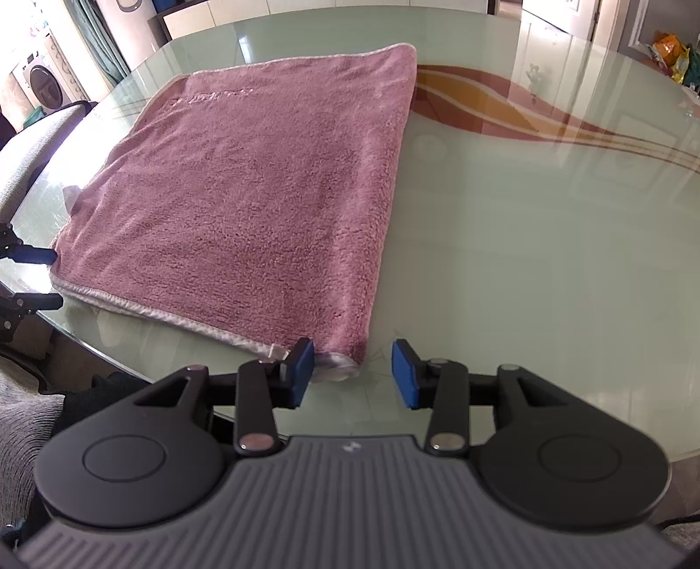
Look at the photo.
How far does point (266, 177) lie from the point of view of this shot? 240mm
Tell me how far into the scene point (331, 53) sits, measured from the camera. 369mm
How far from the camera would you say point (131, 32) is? 1390mm
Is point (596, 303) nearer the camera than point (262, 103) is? yep
